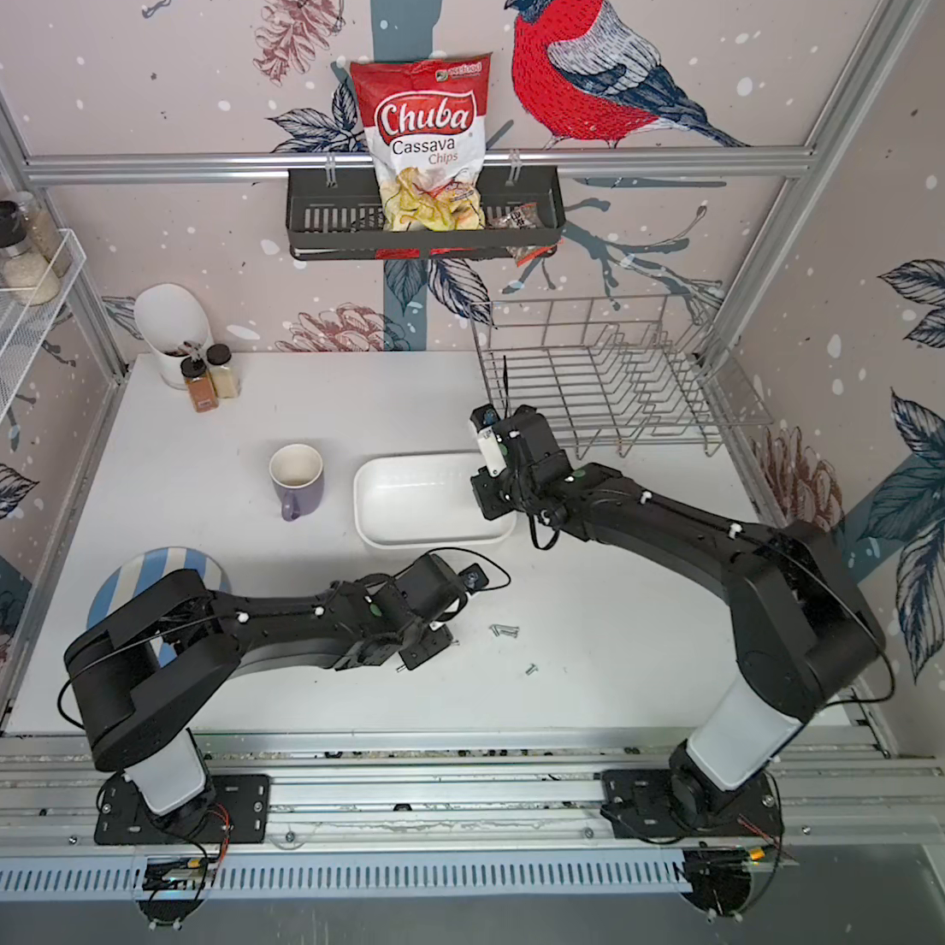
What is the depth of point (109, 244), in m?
1.084
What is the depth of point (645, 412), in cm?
108.7
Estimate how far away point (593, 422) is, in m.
1.122
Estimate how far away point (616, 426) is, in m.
1.102
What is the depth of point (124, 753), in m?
0.444
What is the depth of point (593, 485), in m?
0.665
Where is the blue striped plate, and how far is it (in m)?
(139, 573), 0.950 m
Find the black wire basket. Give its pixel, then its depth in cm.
(330, 217), 95.2 cm
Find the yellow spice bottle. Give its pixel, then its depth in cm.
(227, 382), 114.7 cm
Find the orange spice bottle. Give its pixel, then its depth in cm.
(204, 395), 113.0 cm
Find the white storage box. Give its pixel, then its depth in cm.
(402, 499), 103.4 cm
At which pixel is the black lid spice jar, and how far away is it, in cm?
(2, 226), 79.9 cm
